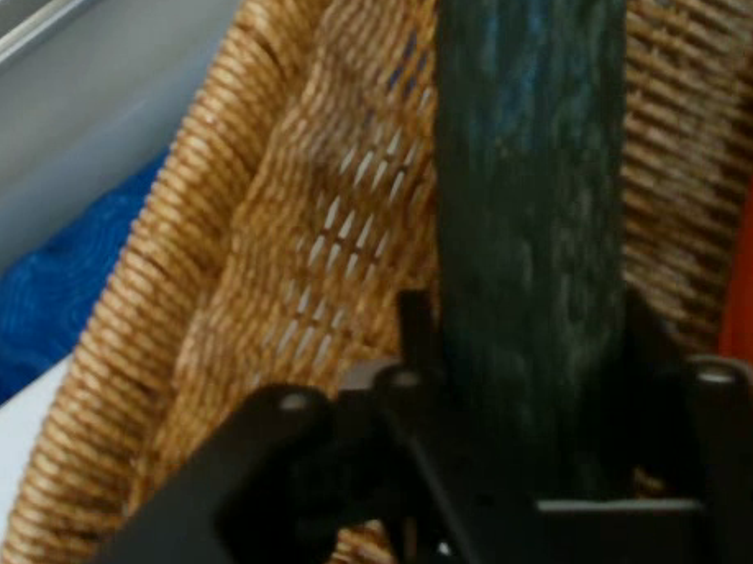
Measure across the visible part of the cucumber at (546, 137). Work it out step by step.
Physical size ≈ 2.7 cm
Edges: (435, 135), (622, 139)
Apparent size = √((622 − 435)² + (139 − 135)²) = 187 px
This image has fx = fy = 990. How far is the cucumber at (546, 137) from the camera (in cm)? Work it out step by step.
Depth = focal length × physical size ÷ apparent size = 990 × 2.7 ÷ 187 = 14.3 cm
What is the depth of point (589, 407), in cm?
14.7
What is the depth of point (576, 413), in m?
0.147
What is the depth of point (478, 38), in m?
0.143
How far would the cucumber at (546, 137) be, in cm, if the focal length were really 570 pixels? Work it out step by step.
Depth = focal length × physical size ÷ apparent size = 570 × 2.7 ÷ 187 = 8.2 cm
